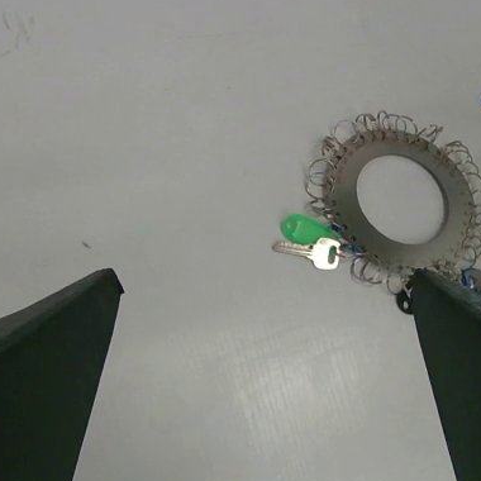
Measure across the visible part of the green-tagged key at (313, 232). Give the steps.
Real size: about 4.7 cm
Edge pixels: (281, 224), (337, 238)
Size in pixels = sqrt((337 - 281)^2 + (238 - 224)^2) = 58 px
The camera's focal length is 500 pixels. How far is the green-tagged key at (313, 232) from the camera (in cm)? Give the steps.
Distance from the camera = focal length * real size / size in pixels = 500 * 4.7 / 58 = 40.5 cm
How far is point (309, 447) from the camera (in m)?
0.34
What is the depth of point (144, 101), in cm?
40.6
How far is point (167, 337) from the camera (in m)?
0.35
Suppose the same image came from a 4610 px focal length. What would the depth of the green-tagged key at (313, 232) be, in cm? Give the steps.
Distance from the camera = focal length * real size / size in pixels = 4610 * 4.7 / 58 = 373.6 cm
